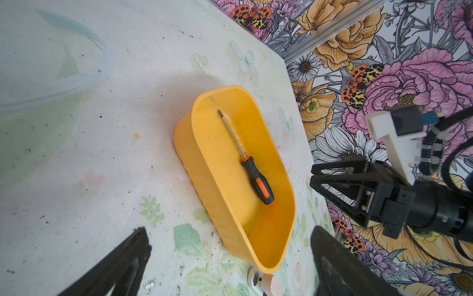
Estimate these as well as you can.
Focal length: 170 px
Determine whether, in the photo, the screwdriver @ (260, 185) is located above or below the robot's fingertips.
Above.

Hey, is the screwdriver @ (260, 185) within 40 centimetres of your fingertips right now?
Yes.

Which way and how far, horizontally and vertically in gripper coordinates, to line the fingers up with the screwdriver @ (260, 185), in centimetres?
5.8 centimetres to the right / 12.4 centimetres down.

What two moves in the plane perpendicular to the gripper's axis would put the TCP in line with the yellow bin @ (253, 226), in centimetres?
4.4 centimetres to the right / 18.1 centimetres down.

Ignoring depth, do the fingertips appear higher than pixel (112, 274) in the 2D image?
Yes.

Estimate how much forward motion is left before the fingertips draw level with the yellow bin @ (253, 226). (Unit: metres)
0.150 metres.

